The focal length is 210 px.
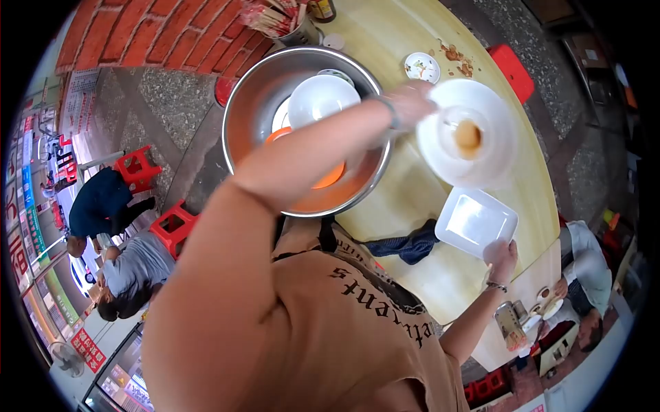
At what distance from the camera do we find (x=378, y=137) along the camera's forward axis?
9.61 inches

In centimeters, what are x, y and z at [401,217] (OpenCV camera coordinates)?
(20.4, 2.3, 58.1)

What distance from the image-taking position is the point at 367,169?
0.475 m

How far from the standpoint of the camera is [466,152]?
289mm

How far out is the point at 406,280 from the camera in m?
0.684

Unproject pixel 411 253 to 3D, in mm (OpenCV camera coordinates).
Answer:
(245, 130, 594)

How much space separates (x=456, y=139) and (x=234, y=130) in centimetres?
53.5

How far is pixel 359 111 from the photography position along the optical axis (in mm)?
232

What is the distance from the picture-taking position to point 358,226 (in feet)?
2.027

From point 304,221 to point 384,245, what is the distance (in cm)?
24.9

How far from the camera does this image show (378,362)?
150mm

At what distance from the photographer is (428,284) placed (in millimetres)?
678

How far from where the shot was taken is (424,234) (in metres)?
0.569

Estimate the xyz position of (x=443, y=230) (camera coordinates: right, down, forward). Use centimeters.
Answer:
(24.0, 4.4, 39.8)
